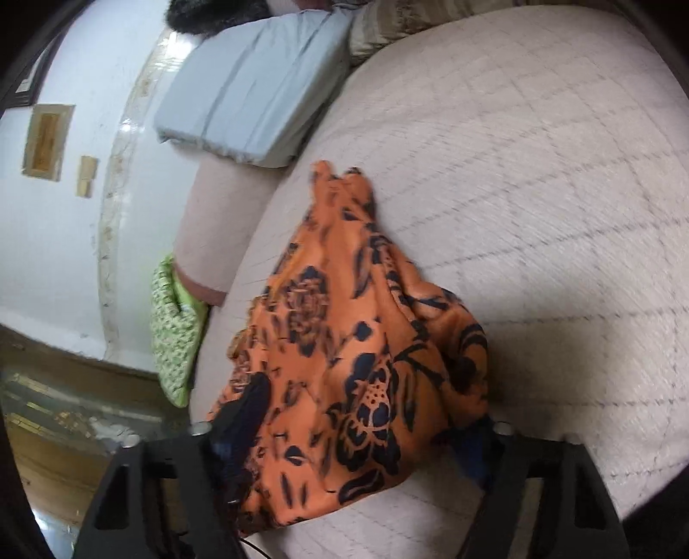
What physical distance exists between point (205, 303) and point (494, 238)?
0.90 m

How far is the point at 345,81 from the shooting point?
358mm

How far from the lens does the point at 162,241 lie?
84.8cm

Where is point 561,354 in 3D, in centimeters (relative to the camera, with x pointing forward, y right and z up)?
(7.5, 8.2, -2.1)

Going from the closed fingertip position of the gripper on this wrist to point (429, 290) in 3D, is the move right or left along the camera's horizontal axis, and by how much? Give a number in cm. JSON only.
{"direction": "right", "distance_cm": 3.6}

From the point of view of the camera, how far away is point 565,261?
80mm

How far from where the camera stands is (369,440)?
3.73 inches

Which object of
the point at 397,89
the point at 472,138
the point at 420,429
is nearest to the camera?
the point at 420,429

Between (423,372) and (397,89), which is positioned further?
(397,89)

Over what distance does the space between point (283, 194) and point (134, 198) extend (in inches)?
29.03

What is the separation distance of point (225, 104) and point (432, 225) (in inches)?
19.76

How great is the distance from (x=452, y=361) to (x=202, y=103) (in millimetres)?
642

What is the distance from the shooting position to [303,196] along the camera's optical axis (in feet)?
1.13

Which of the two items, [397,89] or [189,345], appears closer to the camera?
[397,89]

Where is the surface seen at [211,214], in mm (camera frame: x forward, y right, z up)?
(589, -341, 216)

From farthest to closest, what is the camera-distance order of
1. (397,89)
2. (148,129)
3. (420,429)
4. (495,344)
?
(148,129), (397,89), (495,344), (420,429)

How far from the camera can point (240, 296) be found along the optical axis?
0.52 metres

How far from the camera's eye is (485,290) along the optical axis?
0.11 metres

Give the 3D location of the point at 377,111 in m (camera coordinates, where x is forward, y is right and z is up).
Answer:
(0.233, 0.035, 0.204)

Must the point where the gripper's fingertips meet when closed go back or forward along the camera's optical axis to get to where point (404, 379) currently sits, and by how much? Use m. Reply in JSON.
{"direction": "back", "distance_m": 0.040}

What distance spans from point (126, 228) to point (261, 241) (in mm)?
763

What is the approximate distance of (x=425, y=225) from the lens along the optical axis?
150 millimetres

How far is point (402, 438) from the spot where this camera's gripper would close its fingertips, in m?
0.05

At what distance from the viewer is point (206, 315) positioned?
83.0 cm

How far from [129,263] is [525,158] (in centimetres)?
125.0

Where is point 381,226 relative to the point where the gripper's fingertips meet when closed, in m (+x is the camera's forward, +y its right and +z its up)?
(0.057, 0.025, 0.090)
